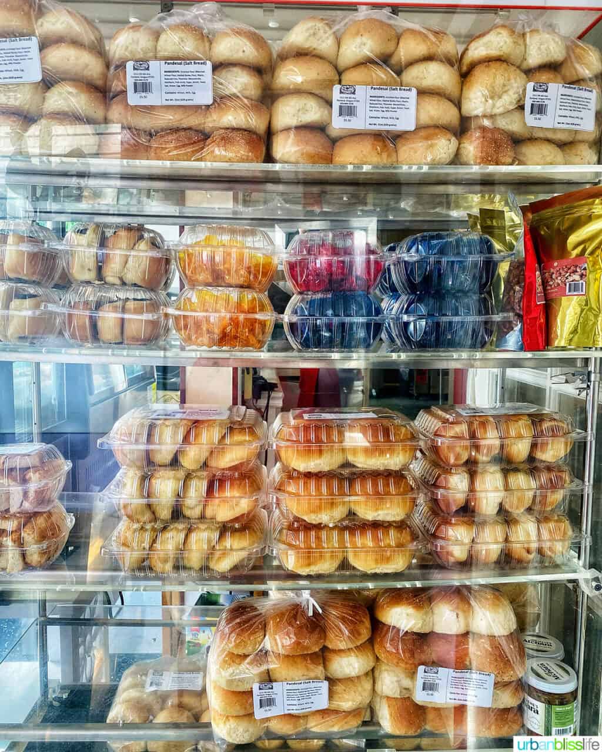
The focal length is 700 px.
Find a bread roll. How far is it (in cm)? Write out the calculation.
Location: (427, 147)
Edge pixels: (397, 149), (457, 144)
Size in the image = √((457 − 397)² + (149 − 144)²) = 60 px
Real size ≈ 7.2 cm
Depth = focal length × real size / size in the image = 700 × 7.2 / 60 = 84.0 cm
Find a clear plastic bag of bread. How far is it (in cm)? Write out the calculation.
Location: (363, 66)
Edge pixels: (273, 93), (460, 86)
Size in the image = √((460 − 273)² + (93 − 86)²) = 187 px
Real size ≈ 22.2 cm
Depth = focal length × real size / size in the image = 700 × 22.2 / 187 = 83.1 cm
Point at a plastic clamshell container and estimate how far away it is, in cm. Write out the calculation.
Location: (497, 539)
Edge pixels: (423, 534), (582, 542)
Size in the image = √((582 − 423)² + (542 − 534)²) = 159 px
Real size ≈ 19.7 cm
Depth = focal length × real size / size in the image = 700 × 19.7 / 159 = 86.7 cm
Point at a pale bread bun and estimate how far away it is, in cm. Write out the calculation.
Location: (423, 48)
Edge pixels: (387, 61), (455, 43)
Size in the image = √((455 − 387)² + (61 − 43)²) = 70 px
Real size ≈ 8.4 cm
Depth = focal length × real size / size in the image = 700 × 8.4 / 70 = 84.0 cm
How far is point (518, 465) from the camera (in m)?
0.877
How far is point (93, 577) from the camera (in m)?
0.835
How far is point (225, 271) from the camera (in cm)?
84.1
